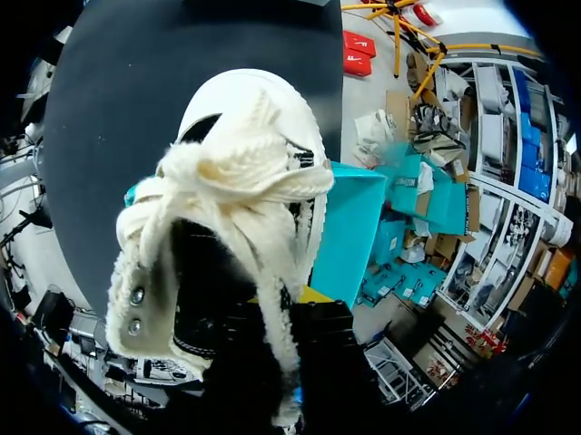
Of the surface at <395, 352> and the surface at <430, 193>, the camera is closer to the surface at <430, 193>.
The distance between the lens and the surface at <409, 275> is 147.1 cm.
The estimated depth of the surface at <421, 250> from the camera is 151.8 cm.
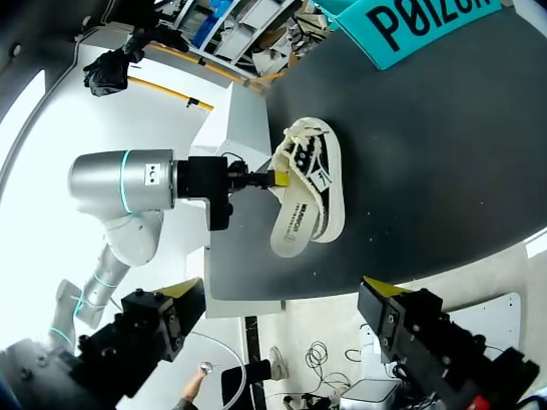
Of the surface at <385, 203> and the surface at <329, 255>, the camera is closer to the surface at <385, 203>.
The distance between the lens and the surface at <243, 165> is 32.4 cm.
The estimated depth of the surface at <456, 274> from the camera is 60.2 cm.
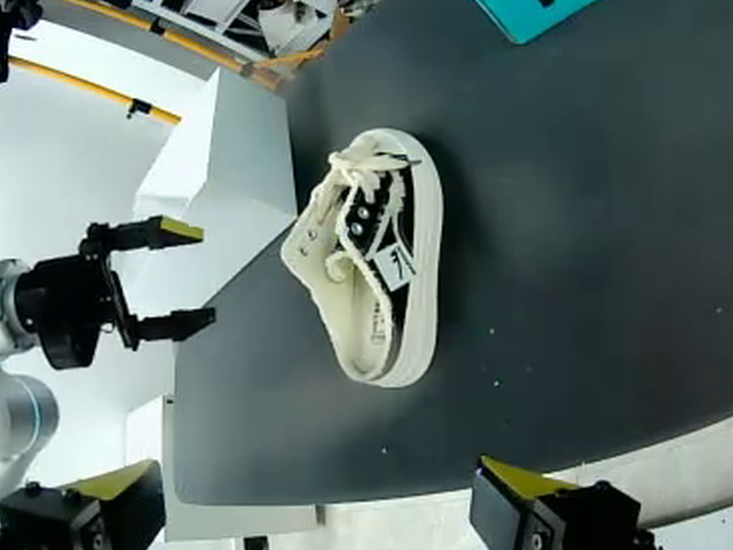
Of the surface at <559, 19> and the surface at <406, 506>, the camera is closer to the surface at <559, 19>.
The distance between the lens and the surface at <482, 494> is 10.2 cm.
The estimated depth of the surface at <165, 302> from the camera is 68.1 cm.
